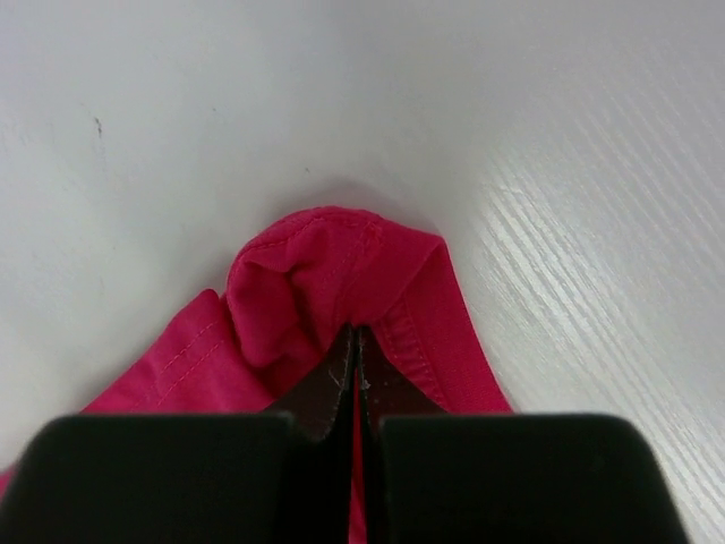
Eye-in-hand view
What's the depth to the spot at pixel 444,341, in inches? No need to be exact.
From the viewpoint of this photo, the spot at pixel 444,341 is 6 inches away.
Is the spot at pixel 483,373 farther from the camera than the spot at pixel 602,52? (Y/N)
Y.
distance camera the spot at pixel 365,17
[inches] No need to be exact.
The spot at pixel 365,17 has a depth from the camera of 5 inches.
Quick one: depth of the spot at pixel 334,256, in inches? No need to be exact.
The spot at pixel 334,256 is at a depth of 6 inches.
